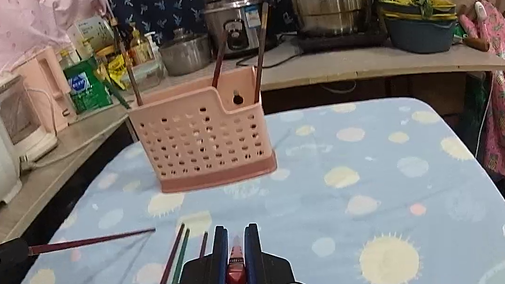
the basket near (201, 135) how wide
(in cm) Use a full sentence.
To fit around the basket near (201, 135), the fingers should spread 18.1 cm.
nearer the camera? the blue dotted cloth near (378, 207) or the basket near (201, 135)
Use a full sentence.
Looking at the blue dotted cloth near (378, 207) and the basket near (201, 135), what sits nearer the lens is the blue dotted cloth.
